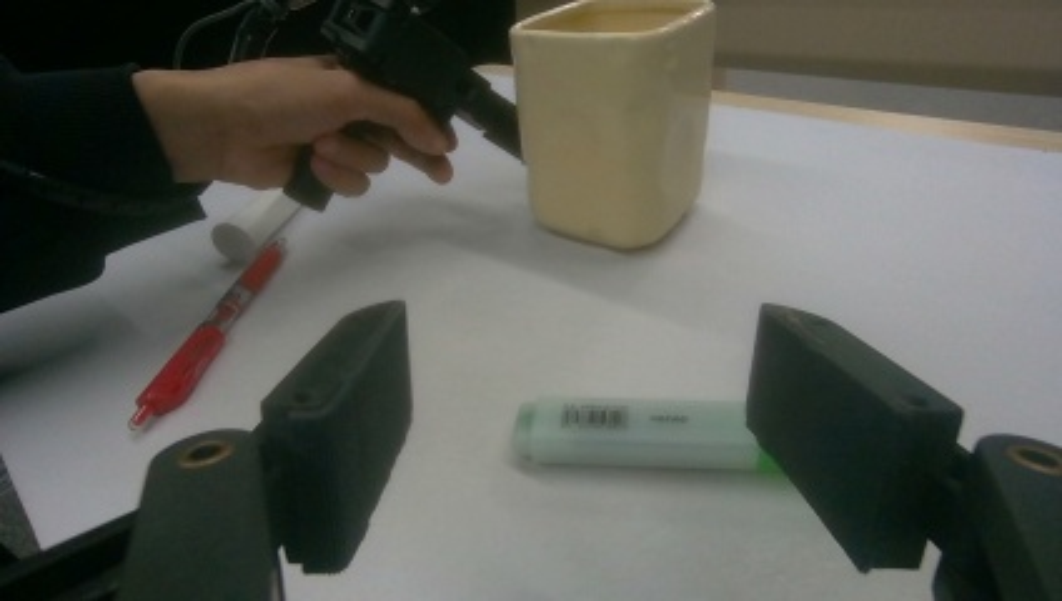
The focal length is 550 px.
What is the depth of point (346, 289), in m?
0.298
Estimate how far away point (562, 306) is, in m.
0.267
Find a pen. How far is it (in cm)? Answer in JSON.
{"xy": [171, 386], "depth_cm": 23.7}
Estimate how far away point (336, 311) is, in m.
0.282
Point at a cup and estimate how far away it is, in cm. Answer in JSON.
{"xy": [609, 56], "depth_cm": 23.3}
